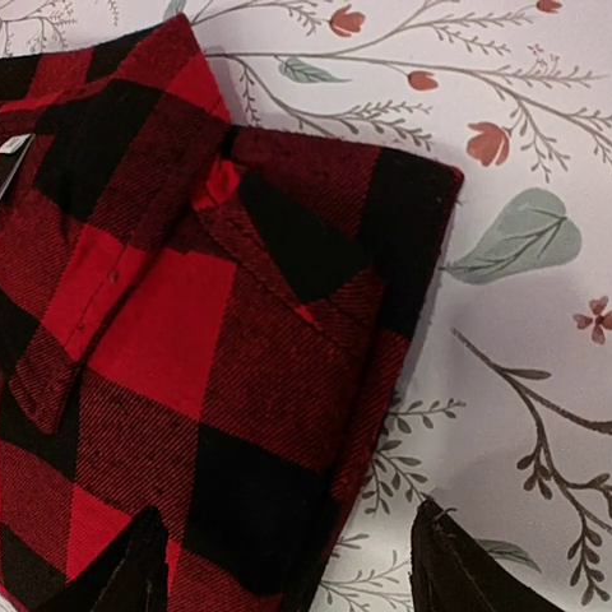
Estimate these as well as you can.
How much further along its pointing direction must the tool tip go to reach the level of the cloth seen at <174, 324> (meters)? ~0.025 meters.
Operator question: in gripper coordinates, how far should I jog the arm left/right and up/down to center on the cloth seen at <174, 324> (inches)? 1.0 inches to the left, then 1.6 inches up.
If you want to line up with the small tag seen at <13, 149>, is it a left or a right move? Left.
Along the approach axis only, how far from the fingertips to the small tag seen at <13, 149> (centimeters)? ~7.5 centimeters.
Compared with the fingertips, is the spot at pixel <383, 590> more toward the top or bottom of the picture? Bottom.
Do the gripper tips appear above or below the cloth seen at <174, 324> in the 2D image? Below.
